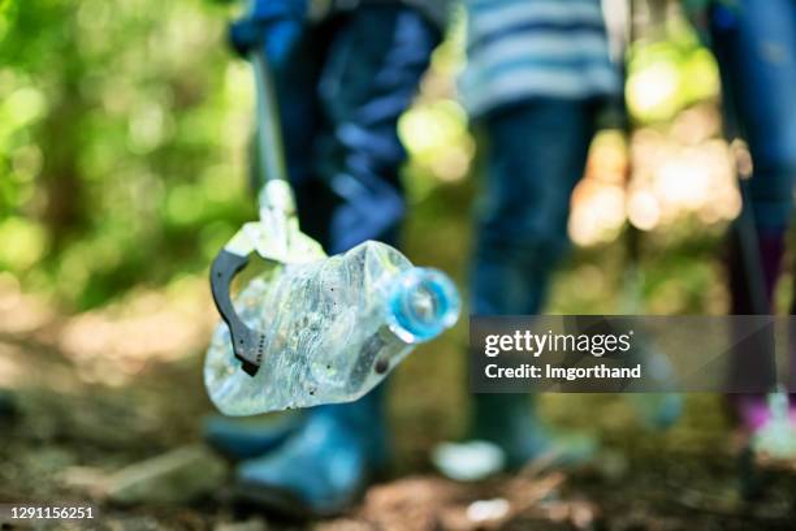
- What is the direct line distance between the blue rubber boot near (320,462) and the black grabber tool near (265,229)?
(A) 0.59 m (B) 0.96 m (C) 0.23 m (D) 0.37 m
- (D) 0.37 m
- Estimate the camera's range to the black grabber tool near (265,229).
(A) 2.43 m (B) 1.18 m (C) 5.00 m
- (B) 1.18 m
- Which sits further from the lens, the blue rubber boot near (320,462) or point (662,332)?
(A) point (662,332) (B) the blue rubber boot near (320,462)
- (A) point (662,332)
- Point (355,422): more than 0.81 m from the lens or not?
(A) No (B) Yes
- (B) Yes
